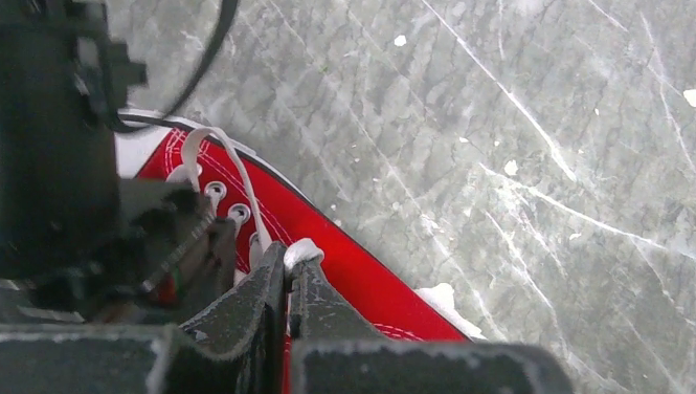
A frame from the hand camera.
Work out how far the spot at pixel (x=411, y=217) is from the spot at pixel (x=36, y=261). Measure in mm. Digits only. 180
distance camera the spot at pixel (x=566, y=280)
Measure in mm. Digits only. 235
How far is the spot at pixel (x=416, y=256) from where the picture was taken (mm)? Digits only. 236
